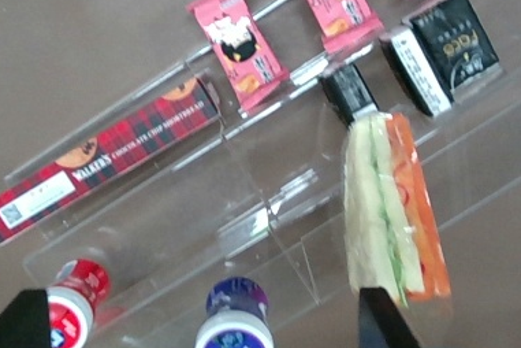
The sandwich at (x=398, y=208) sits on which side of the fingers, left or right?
Right, judging by the image.
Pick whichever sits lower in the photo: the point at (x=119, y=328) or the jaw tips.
In the photo, the point at (x=119, y=328) appears lower than the jaw tips.
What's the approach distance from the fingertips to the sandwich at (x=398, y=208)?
Still 8.1 inches.
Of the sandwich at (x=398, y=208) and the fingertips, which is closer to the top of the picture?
The sandwich at (x=398, y=208) is closer to the top edge than the fingertips.
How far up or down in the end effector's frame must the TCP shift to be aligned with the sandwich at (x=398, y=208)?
You'd move 1.6 inches down.
